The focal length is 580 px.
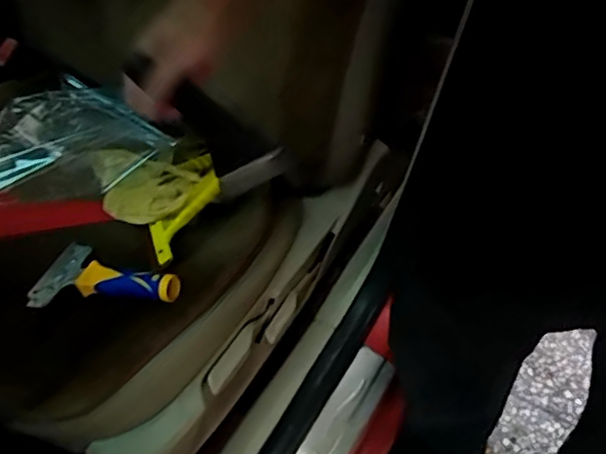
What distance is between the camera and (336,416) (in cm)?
81.3

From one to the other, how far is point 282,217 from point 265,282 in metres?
0.091

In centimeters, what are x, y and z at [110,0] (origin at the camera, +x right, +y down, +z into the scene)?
(-25.9, -30.5, 78.8)

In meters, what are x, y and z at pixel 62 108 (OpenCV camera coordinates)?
(-0.309, -0.152, 0.750)

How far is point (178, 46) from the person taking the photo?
471 mm

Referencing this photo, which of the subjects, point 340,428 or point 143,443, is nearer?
point 143,443

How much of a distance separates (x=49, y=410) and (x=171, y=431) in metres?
0.142

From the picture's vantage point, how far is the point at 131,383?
0.611m

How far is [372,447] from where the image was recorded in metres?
0.832

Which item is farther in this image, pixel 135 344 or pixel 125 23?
pixel 125 23

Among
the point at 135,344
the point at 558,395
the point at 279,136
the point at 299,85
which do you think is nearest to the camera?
the point at 135,344

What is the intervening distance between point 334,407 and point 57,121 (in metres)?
0.529

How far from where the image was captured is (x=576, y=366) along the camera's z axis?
1152 mm

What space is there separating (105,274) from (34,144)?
0.209 meters

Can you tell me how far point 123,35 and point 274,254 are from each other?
0.378 m

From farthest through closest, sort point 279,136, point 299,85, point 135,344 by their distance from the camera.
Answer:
point 279,136 > point 299,85 > point 135,344

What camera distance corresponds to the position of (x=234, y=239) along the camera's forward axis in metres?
0.733

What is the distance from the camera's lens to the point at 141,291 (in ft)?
2.049

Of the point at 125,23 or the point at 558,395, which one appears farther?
the point at 558,395

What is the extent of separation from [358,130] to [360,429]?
41.9 centimetres

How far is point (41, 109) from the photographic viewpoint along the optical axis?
751mm

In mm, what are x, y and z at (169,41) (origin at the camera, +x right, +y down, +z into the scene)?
(-107, -149, 469)

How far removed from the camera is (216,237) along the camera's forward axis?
74.3 cm
